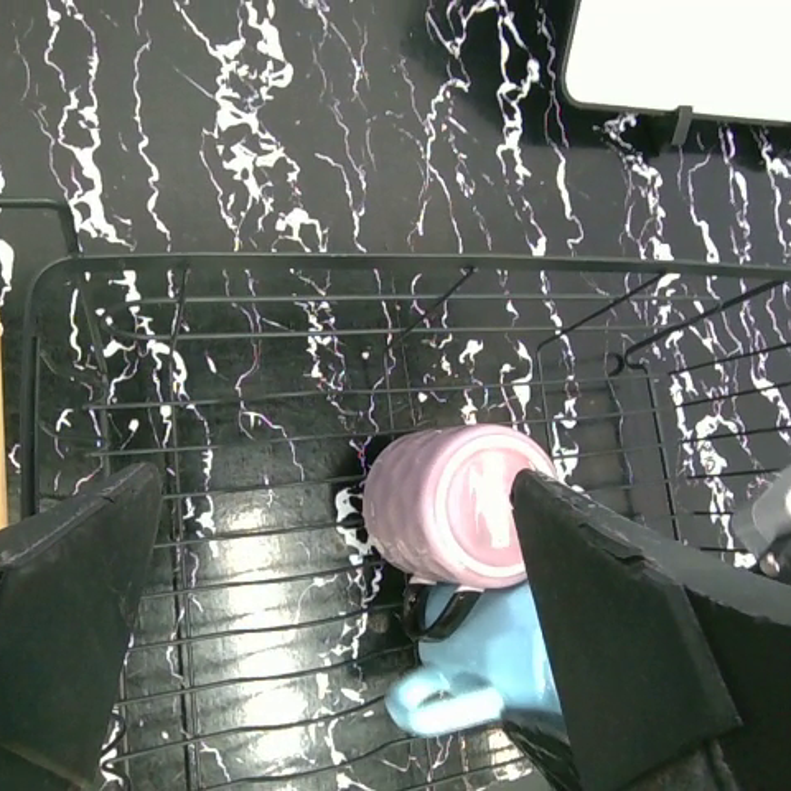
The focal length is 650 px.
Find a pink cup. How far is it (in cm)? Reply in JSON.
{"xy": [437, 510], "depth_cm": 31.2}
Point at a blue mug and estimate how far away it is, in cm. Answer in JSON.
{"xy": [482, 671], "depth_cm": 31.9}
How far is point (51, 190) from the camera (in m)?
0.386
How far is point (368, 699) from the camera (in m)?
0.394
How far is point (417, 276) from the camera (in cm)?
45.5
